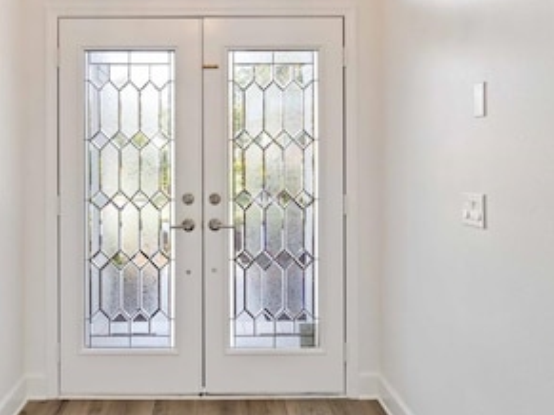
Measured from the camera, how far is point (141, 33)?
338 cm

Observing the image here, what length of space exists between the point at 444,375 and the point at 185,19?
209 cm

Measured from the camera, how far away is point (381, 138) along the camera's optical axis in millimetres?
3483

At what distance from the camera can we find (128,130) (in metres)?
3.43

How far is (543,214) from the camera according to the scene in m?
1.85

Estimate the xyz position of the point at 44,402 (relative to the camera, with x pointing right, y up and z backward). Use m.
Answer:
(-1.20, -1.00, -3.40)

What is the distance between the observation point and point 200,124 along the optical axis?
3.45 m

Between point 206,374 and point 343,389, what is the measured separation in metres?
0.72

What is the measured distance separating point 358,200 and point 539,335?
1.73m

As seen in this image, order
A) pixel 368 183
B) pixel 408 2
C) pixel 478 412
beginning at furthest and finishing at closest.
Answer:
pixel 368 183 → pixel 408 2 → pixel 478 412

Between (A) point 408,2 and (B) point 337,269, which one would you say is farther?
(B) point 337,269

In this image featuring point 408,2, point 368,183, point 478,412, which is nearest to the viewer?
point 478,412

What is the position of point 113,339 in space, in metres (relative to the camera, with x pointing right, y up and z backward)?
(-0.87, -0.69, -3.50)

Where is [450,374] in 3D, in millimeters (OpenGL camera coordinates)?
(626, -607, -2584)

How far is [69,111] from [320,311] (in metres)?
1.68

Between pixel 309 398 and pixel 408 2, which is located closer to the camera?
pixel 408 2

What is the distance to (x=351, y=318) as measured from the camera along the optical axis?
11.8ft

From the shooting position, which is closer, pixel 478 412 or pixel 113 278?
pixel 478 412

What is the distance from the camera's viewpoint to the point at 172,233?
348 cm

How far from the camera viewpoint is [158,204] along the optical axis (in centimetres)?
347

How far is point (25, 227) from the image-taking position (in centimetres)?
336

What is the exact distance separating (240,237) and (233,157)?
1.38ft

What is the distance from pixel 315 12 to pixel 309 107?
493 mm
